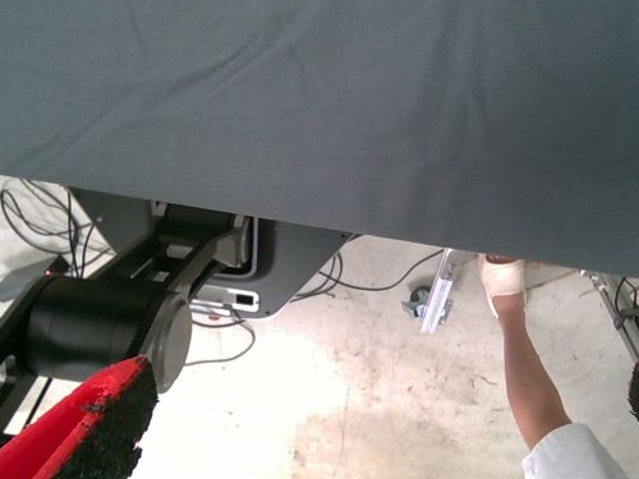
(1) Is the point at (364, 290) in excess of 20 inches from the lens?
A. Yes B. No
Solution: A.
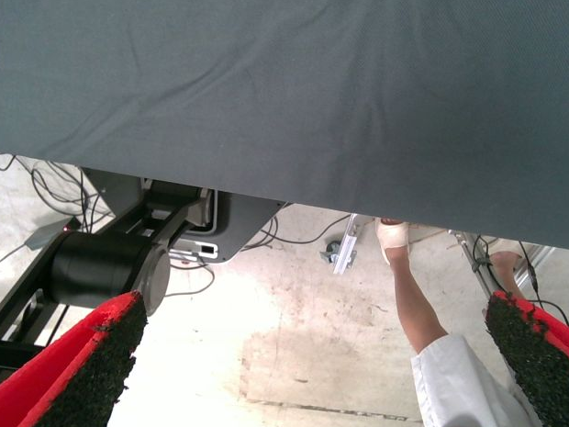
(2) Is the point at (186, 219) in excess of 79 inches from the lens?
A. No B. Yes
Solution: A.
